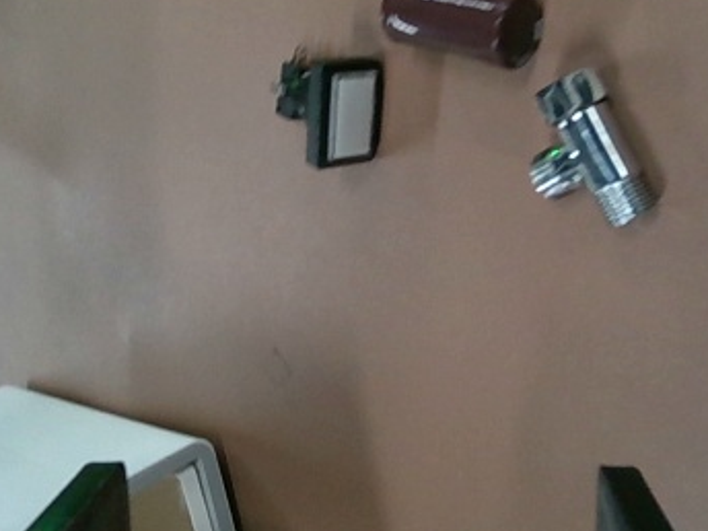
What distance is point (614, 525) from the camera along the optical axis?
0.453ft

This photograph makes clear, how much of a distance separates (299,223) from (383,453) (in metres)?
0.135

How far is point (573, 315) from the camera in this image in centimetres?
33.0

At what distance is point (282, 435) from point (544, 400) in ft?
0.688

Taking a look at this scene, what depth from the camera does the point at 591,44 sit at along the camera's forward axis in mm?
290

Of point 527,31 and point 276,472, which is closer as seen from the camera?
point 527,31

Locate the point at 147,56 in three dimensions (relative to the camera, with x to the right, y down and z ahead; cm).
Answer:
(-13.2, -13.4, 51.1)

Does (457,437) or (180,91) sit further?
(180,91)

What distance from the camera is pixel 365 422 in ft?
1.480

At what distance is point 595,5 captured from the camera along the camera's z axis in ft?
0.934

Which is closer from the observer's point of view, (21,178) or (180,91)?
(180,91)

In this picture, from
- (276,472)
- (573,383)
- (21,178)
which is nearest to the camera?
(573,383)

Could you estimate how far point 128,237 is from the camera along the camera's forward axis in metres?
0.591

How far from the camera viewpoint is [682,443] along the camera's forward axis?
31.0cm

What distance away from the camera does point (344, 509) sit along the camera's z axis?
489 millimetres

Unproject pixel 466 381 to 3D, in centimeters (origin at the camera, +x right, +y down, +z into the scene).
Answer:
(5.4, 5.6, 38.6)

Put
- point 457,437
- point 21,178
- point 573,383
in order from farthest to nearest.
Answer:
point 21,178 > point 457,437 > point 573,383

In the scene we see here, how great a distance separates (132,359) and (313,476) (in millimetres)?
208

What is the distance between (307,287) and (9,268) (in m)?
0.436

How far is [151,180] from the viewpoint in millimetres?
549

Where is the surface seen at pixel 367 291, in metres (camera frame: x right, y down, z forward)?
(0.007, 0.013, 0.420)

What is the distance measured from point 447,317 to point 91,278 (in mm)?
370

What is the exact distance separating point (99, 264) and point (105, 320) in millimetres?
48
